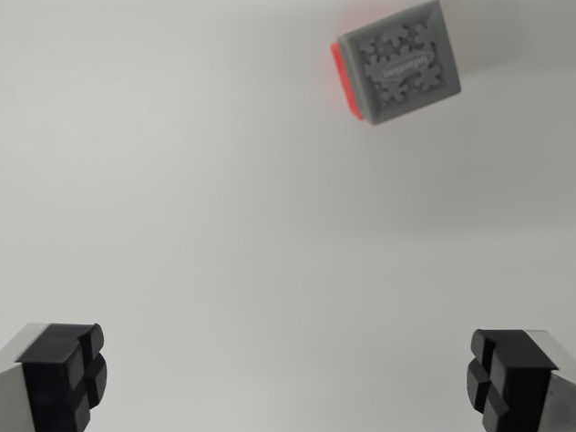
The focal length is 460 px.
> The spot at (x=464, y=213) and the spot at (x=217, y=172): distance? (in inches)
8.7 in or so.
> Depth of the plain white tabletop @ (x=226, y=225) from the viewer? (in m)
0.416 m.
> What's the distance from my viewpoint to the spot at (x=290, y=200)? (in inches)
16.1 in from the camera.
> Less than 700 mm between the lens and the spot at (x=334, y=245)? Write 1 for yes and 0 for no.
1
